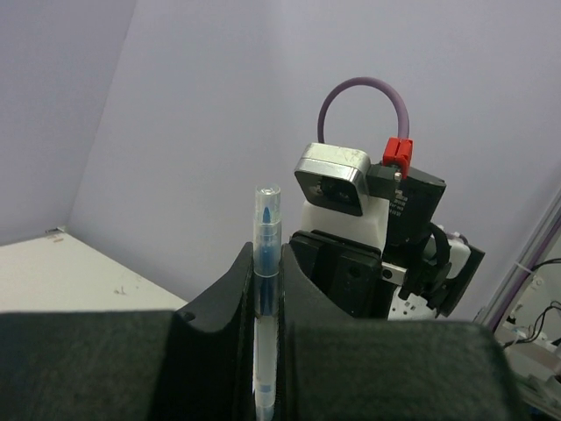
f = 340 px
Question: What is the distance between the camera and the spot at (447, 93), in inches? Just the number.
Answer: 26.8

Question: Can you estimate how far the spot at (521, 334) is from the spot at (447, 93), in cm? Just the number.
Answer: 54.6

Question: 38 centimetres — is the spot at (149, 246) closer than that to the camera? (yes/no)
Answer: No.

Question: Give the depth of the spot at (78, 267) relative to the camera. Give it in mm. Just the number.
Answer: 772

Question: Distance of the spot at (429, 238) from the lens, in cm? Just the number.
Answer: 30.7

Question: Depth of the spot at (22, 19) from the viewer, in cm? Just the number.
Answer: 60.7

